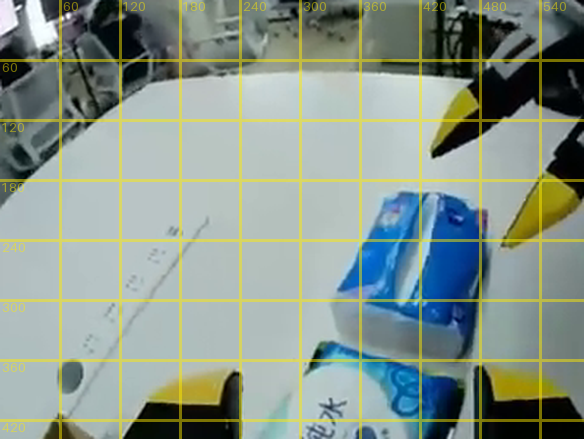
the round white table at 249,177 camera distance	476mm.
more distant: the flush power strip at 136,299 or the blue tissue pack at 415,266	The flush power strip.
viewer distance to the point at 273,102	649mm.
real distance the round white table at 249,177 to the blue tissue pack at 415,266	286mm.
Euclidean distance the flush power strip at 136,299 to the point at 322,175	264mm.
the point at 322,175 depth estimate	446mm.
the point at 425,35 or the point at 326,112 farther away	The point at 425,35.
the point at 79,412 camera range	266mm.
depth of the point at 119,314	347mm.
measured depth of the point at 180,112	719mm.
